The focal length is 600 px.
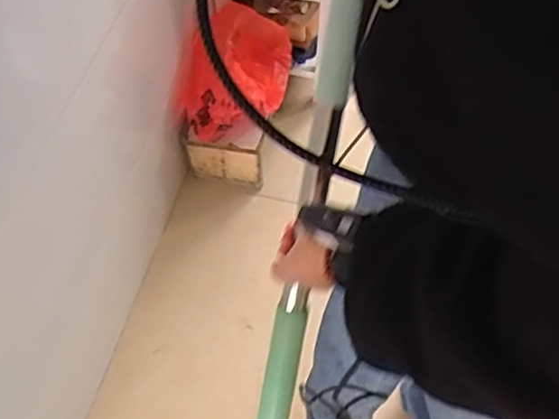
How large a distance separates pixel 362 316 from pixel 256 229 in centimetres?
107.7

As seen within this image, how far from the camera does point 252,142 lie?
4.610 ft

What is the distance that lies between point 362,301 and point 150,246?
1.07 meters

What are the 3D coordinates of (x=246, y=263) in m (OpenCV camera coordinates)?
(-0.081, 0.128, 1.446)

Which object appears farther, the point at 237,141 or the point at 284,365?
the point at 237,141

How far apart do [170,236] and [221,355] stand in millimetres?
322

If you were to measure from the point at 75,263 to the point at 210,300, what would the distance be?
400 millimetres

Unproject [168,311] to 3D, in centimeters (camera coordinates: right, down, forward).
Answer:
(-25.5, 23.4, 137.6)

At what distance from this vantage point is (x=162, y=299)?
139.2 cm

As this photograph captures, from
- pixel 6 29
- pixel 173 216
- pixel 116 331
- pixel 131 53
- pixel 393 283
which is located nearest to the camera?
pixel 393 283

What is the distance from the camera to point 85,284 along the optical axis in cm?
113.3

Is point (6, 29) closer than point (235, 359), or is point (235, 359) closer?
point (6, 29)

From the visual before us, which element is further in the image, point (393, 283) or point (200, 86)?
point (200, 86)

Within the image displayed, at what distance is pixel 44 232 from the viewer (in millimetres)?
939

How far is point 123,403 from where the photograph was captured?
1255mm

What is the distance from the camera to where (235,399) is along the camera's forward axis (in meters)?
1.28

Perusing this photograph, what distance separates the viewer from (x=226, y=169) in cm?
149.1

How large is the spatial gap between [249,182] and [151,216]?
0.27 m

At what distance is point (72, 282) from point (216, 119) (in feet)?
1.57

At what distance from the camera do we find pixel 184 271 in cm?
143.0

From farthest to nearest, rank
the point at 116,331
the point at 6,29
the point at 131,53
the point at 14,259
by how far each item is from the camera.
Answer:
the point at 116,331 > the point at 131,53 > the point at 14,259 > the point at 6,29

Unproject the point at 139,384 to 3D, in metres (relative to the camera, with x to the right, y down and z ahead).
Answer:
(-0.299, 0.372, 1.282)

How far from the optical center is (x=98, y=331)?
1220mm
